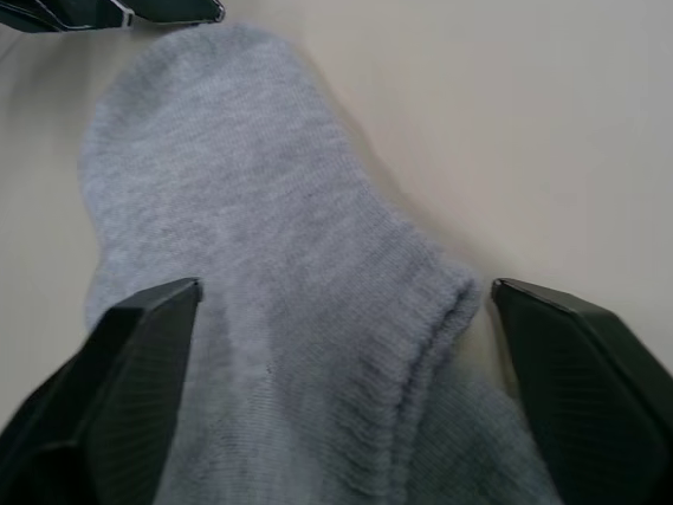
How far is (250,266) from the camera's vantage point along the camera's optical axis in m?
0.117

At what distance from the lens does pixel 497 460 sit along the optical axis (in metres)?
0.081

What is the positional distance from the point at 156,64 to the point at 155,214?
59 millimetres

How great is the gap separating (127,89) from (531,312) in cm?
14.9

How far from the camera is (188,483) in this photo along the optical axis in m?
0.099

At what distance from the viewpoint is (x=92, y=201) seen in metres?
0.151

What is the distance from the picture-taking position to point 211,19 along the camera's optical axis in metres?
0.176

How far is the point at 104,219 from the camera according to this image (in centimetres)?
14.6

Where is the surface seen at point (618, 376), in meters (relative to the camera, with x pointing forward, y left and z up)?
(0.065, -0.039, -0.017)

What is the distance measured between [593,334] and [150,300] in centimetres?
7.3

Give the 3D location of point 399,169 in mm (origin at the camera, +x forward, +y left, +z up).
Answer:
(116, -15, 21)

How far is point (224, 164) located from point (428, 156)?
59 millimetres

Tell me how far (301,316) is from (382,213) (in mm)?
30

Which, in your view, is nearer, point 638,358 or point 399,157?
point 638,358

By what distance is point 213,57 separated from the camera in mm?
154

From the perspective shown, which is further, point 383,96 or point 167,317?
point 383,96

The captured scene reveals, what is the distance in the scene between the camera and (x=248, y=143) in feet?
0.442

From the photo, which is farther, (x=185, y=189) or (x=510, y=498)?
(x=185, y=189)

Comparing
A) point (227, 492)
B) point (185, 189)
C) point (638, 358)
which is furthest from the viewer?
point (185, 189)

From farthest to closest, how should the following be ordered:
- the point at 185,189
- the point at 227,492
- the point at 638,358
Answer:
1. the point at 185,189
2. the point at 227,492
3. the point at 638,358

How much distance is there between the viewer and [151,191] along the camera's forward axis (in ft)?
0.465

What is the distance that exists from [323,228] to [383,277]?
0.021 m

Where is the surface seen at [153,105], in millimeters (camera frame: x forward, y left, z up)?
(159, 64, 51)
